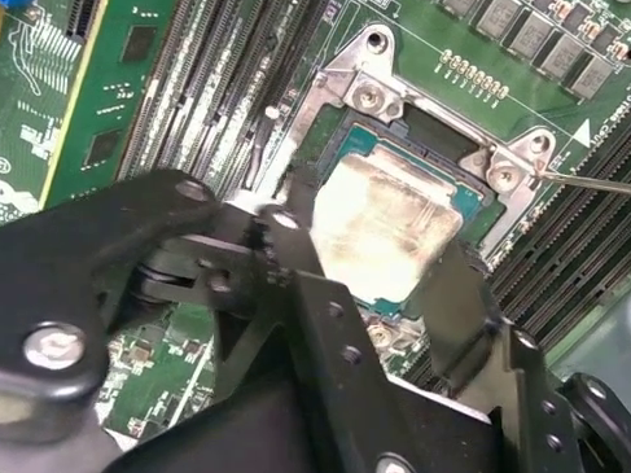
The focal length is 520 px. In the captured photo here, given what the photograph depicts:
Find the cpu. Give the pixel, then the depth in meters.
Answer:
[382, 220], 0.152 meters

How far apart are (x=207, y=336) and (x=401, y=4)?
0.129 metres

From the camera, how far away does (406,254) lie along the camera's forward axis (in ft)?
0.510

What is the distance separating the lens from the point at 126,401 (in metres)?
0.213

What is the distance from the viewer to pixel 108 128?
0.452 ft

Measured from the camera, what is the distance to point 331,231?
15.3 centimetres

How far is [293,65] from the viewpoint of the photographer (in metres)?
0.142

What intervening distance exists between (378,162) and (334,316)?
0.073 meters

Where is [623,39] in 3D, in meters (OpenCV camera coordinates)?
(0.082, -0.052, 0.133)

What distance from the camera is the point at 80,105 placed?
0.121 meters

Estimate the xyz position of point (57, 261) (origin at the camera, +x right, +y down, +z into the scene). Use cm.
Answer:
(-3.6, 0.3, 7.3)

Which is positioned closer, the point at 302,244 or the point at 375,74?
the point at 302,244

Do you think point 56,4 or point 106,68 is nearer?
point 106,68

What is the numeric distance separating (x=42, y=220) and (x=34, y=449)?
35 mm

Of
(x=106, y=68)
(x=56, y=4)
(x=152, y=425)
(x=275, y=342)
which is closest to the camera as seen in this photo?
(x=275, y=342)

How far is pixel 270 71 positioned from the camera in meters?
0.144

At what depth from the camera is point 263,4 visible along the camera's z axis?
135mm

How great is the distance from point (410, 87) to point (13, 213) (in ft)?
0.434
